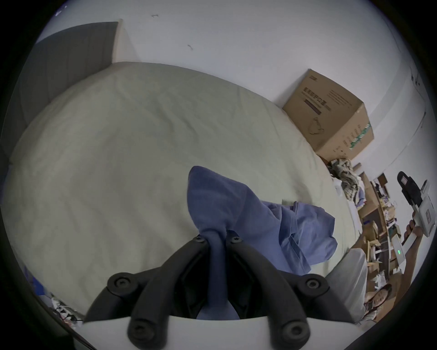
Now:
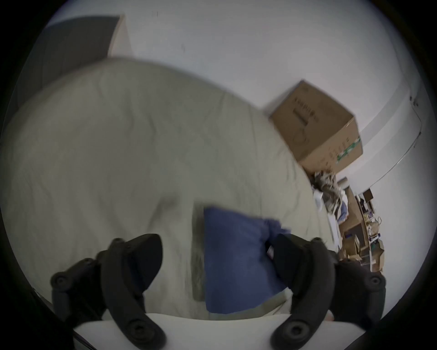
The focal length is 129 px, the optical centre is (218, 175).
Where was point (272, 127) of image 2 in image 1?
[287, 119]
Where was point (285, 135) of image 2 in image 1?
[300, 125]
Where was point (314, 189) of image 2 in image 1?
[333, 177]
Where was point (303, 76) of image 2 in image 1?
[309, 67]
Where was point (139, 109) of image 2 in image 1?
[171, 114]
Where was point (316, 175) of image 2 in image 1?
[333, 163]
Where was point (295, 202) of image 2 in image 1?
[319, 189]
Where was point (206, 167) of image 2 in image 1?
[247, 164]
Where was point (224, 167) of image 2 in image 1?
[261, 163]
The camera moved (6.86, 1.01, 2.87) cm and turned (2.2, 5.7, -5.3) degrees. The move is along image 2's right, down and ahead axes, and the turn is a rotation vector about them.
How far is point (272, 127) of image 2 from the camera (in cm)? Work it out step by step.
In image 1: (287, 119)
Lens distortion: too large to triangulate
Estimated depth ≈ 82.8 cm
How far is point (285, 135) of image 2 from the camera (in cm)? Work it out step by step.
In image 1: (300, 125)
Lens distortion: too large to triangulate
Estimated depth ≈ 85.7 cm
